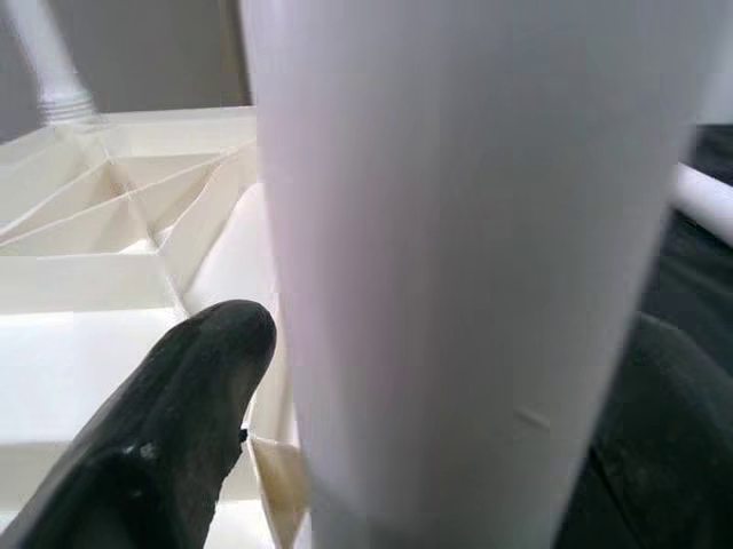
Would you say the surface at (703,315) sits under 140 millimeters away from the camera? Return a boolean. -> False
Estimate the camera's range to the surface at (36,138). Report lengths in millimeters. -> Maybe 389 millimeters.
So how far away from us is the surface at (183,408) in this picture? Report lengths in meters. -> The camera is 0.06 meters from the surface at (183,408).
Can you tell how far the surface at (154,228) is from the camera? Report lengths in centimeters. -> The surface at (154,228) sits about 27 centimeters away.
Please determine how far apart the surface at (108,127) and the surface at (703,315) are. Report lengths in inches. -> ~17 inches
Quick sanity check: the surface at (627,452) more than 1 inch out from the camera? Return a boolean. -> True
